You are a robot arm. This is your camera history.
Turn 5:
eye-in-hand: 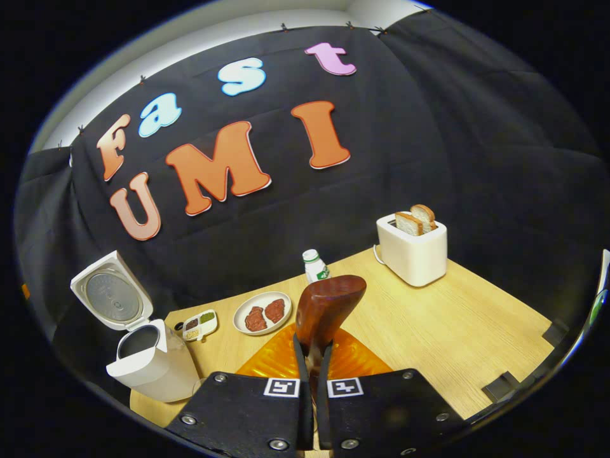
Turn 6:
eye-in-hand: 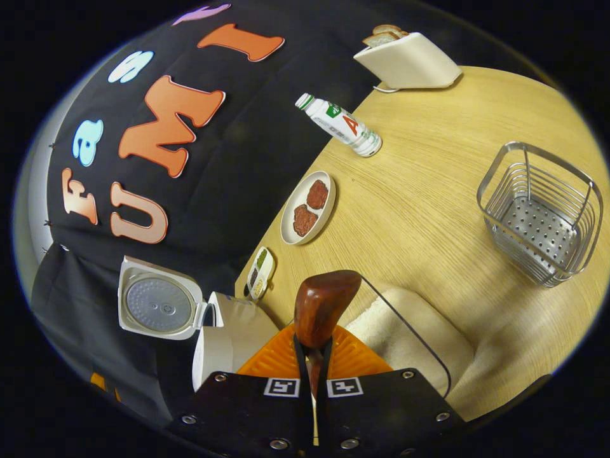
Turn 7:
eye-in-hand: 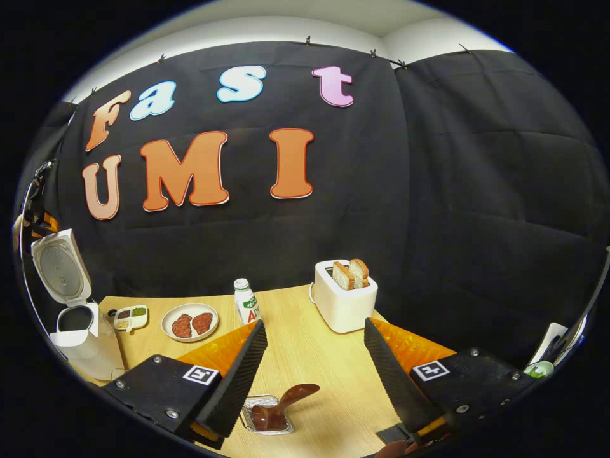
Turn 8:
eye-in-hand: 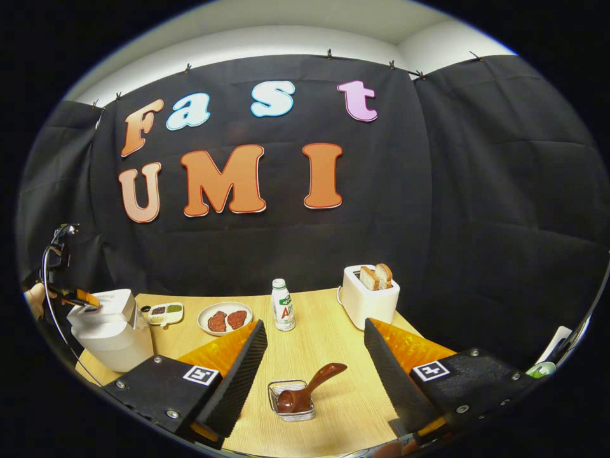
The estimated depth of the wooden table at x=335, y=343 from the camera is 0.47 m.
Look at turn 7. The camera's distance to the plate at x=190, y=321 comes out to 0.51 m.
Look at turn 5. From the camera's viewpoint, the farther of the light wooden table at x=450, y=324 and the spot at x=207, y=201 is the spot at x=207, y=201.
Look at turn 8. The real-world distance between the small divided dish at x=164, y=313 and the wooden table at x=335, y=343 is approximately 0.65 m.
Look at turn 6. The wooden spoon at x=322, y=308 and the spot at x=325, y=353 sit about 0.04 m from each other.
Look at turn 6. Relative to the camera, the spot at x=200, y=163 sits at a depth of 0.59 m.
